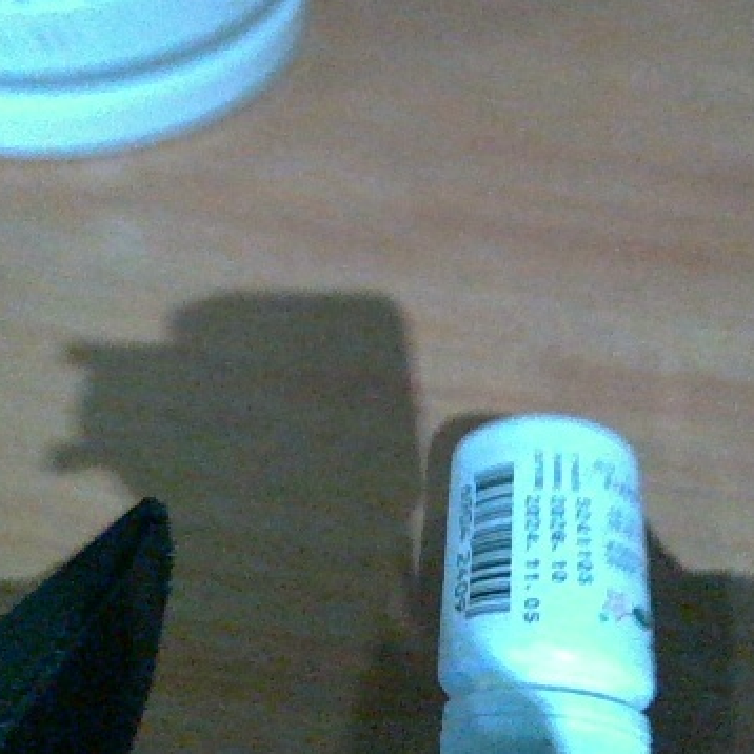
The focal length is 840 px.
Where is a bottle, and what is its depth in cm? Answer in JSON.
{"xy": [546, 599], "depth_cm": 11.2}
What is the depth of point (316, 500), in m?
0.154
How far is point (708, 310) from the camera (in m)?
0.192
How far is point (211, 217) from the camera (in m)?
0.202
